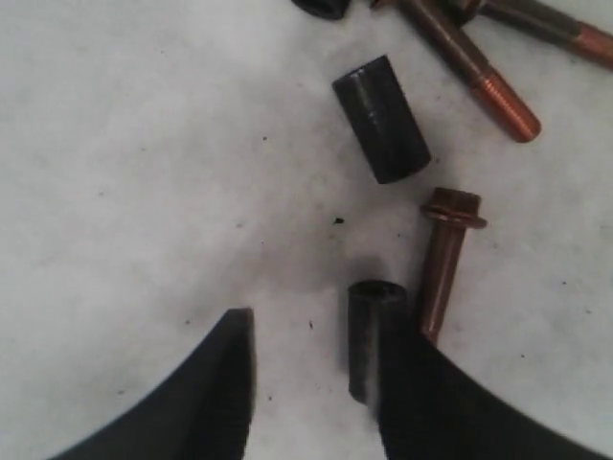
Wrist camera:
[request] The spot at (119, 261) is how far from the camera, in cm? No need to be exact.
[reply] ~16cm.
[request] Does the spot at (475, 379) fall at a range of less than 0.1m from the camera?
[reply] No.
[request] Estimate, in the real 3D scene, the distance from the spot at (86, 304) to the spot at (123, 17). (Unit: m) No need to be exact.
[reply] ~0.10m.
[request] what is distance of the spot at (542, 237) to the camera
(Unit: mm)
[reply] ~190mm.
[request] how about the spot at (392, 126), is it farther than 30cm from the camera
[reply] No.
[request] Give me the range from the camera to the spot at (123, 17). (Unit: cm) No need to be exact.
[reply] ~15cm.
